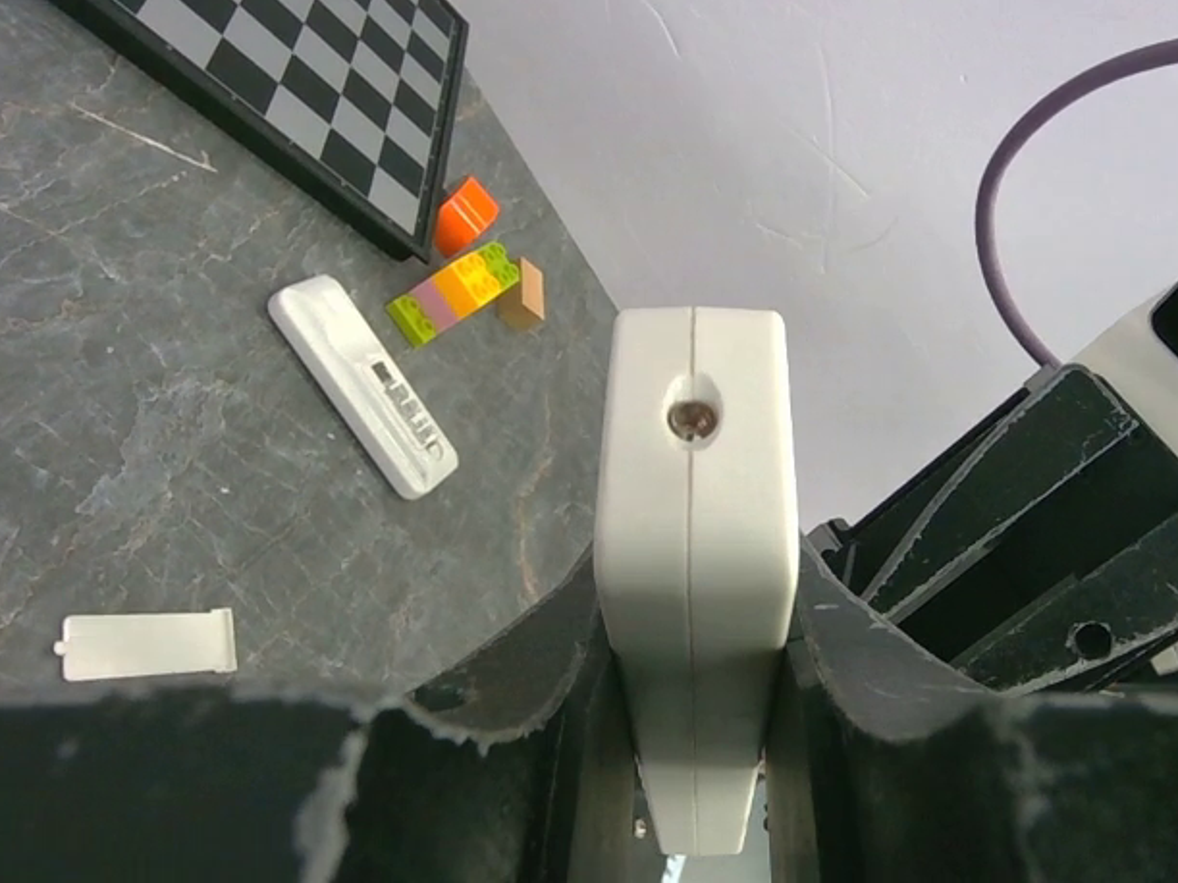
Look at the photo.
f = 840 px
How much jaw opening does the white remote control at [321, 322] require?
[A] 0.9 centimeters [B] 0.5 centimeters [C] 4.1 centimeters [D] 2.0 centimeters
C

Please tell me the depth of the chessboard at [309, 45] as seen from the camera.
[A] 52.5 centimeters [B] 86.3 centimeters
A

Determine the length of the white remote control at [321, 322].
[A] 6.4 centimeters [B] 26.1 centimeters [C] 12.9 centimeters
C

